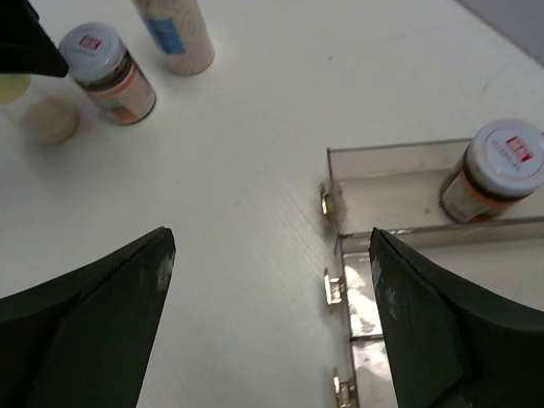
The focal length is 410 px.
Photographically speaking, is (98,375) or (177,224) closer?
(98,375)

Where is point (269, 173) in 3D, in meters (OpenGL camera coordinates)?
(-0.002, 0.032, -0.426)

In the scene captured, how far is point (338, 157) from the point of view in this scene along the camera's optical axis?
16.62 inches

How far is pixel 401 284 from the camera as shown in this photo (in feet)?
0.36

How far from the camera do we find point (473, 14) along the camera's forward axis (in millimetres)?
465

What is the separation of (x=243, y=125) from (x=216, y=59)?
3.88 inches

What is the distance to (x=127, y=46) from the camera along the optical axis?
0.51 meters

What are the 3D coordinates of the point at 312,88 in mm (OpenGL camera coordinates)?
(45, 130, -455)

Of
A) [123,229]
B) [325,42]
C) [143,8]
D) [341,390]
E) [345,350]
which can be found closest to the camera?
[341,390]

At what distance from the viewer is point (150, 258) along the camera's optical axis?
12.5 centimetres

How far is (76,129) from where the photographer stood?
47.1 centimetres

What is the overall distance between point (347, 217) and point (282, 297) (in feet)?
0.33

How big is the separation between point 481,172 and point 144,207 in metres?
0.32

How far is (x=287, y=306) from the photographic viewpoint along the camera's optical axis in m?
0.38

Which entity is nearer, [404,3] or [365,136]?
[365,136]

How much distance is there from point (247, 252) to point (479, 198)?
0.702ft

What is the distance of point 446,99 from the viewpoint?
0.43 meters

